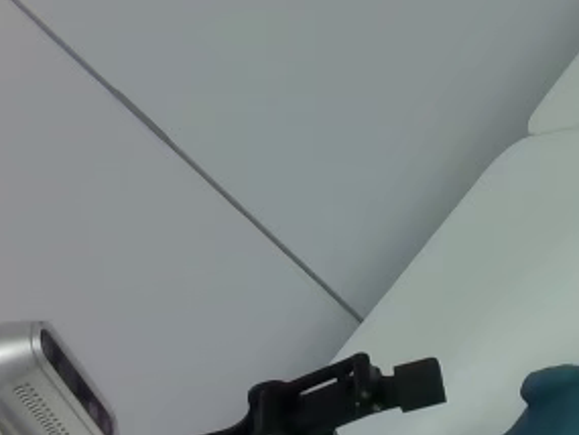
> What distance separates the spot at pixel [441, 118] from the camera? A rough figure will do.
93 cm.
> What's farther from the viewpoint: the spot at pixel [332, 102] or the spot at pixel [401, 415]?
The spot at pixel [332, 102].
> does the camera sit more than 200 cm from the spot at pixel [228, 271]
Nope.
